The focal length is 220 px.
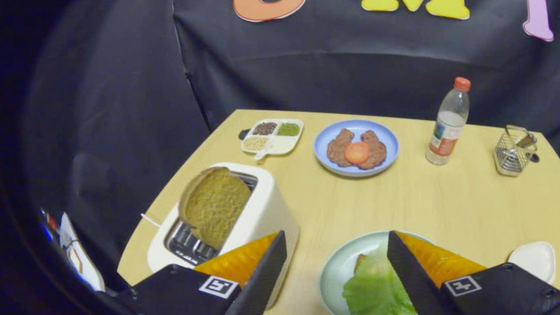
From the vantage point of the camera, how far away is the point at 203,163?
1.919 feet

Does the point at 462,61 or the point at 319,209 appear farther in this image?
the point at 462,61

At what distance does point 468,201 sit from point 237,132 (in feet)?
2.16

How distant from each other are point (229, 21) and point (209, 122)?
20.67 inches

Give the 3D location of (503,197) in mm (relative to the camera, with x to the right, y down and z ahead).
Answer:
(467, 119, 264)

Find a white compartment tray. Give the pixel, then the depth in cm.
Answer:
[273,137], 58.7 cm

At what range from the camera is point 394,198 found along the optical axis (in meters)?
0.38

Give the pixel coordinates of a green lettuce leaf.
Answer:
[374,293]

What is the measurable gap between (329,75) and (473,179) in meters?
0.58

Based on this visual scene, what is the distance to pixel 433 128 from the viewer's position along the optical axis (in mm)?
500

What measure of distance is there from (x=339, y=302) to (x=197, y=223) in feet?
0.75

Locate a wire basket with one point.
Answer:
(514, 150)

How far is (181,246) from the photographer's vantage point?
0.22 meters

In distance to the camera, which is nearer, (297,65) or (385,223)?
(385,223)

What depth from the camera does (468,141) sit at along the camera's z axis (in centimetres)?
41.9

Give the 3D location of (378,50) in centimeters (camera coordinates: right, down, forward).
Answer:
(29.3, -39.6, 55.2)

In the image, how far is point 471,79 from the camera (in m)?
0.45

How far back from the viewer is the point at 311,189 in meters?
0.45

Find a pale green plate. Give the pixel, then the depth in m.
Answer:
(331,278), 0.271 m

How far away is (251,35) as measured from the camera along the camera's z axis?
651mm

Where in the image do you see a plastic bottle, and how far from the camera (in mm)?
(449, 123), 324 mm

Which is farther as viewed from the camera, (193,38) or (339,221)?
(193,38)

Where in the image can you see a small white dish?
(534, 259)
